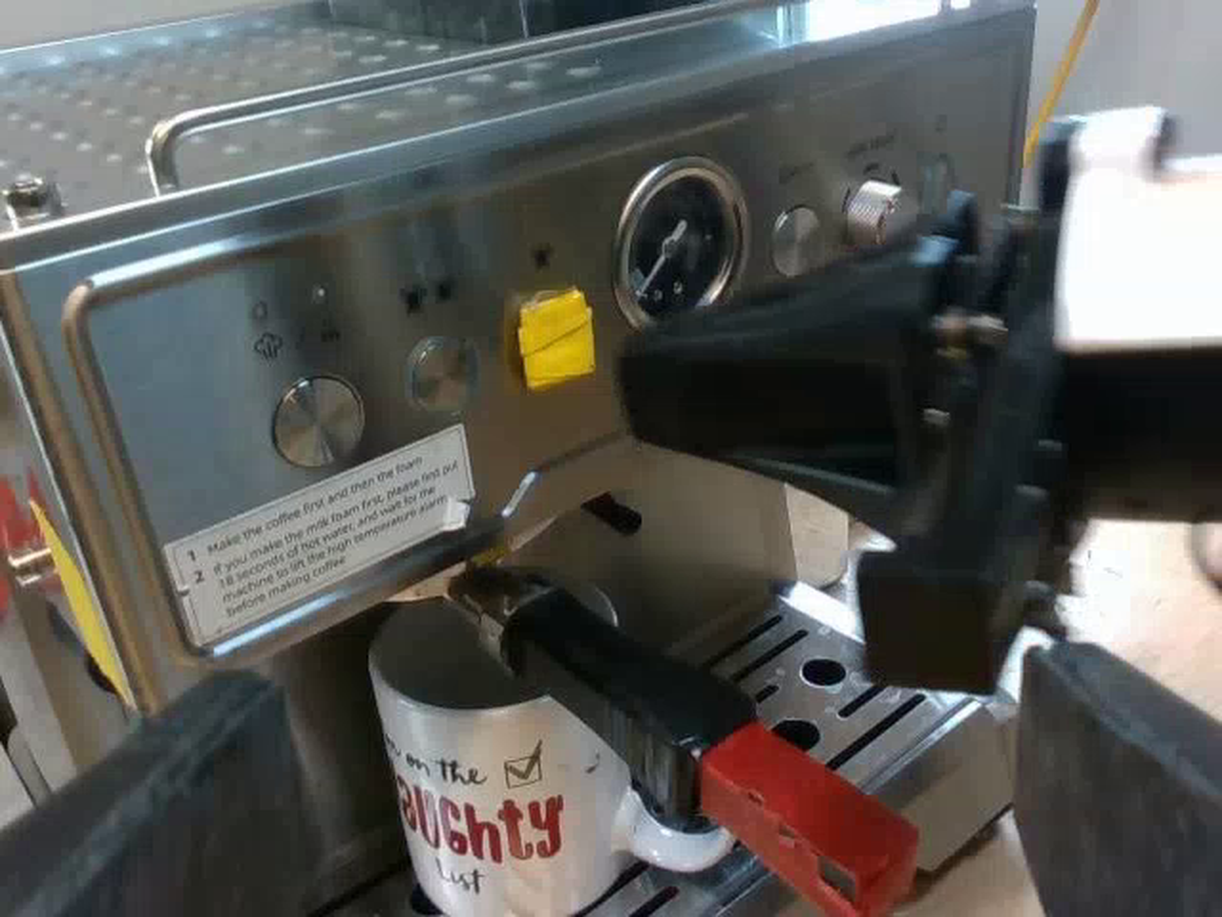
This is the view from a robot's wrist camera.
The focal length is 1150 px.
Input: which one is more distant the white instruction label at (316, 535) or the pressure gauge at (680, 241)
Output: The pressure gauge
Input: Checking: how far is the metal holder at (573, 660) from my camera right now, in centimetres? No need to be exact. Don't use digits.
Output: Twenty-nine centimetres
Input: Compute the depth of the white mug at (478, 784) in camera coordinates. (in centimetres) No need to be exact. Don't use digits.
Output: Thirty-six centimetres
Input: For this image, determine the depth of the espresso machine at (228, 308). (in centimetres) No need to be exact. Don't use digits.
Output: Twenty-two centimetres
